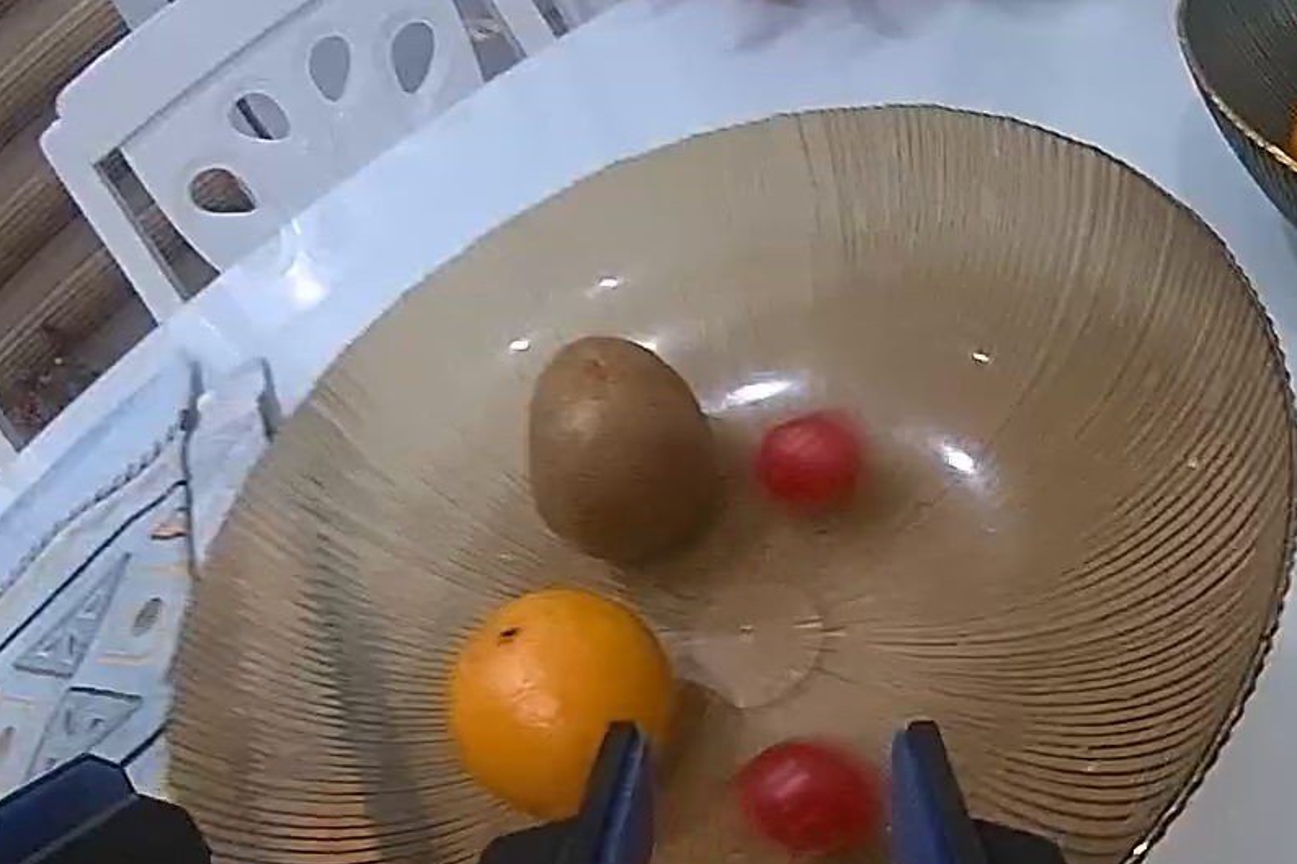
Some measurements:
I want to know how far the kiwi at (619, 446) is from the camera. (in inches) I'd estimate 10.3 inches.
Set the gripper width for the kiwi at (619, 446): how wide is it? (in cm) About 5.1 centimeters across.
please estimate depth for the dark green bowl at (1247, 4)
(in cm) Close to 28.4 centimeters.
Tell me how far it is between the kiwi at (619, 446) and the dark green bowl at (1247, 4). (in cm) It comes to 25.5 centimeters.
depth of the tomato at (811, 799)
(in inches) It's about 8.0 inches away.
